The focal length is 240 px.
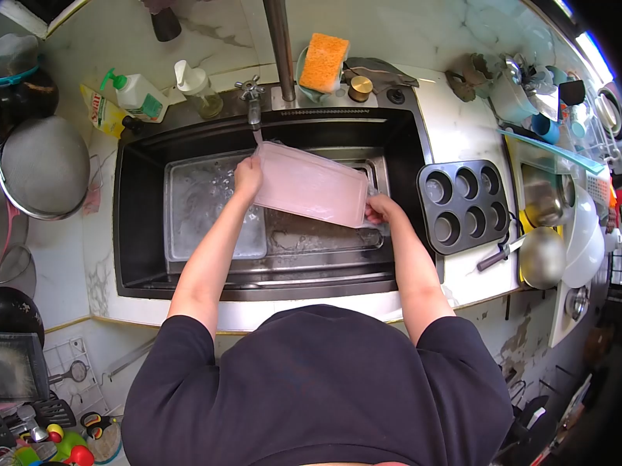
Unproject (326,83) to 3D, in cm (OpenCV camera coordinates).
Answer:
(3.6, -27.1, 37.3)

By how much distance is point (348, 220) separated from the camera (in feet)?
1.972

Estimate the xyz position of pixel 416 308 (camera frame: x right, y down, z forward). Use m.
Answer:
(0.172, 0.119, 0.346)

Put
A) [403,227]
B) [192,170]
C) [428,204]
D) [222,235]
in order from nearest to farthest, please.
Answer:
[222,235]
[428,204]
[403,227]
[192,170]

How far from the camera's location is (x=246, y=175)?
1.482 ft

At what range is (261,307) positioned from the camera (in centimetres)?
43.0

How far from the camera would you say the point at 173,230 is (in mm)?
640

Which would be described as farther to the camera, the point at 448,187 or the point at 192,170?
the point at 192,170

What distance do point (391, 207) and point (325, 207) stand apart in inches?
6.28

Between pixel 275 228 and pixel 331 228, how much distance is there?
0.513ft

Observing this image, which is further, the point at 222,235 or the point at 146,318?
the point at 146,318

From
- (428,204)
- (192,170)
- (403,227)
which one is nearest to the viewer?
(428,204)

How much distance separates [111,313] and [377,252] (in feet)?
2.453

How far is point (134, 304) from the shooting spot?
1.416 ft

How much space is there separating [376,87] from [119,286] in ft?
2.550

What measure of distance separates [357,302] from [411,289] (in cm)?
10.7

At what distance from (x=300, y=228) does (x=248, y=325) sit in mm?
321

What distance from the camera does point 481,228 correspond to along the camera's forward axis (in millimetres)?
449

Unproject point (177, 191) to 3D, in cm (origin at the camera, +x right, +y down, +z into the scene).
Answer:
(-40.7, -13.0, 64.7)

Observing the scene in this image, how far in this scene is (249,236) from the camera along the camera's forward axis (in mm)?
632

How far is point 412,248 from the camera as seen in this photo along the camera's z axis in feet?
1.391

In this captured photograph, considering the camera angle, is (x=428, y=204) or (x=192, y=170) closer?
(x=428, y=204)

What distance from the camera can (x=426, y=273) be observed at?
14.93 inches
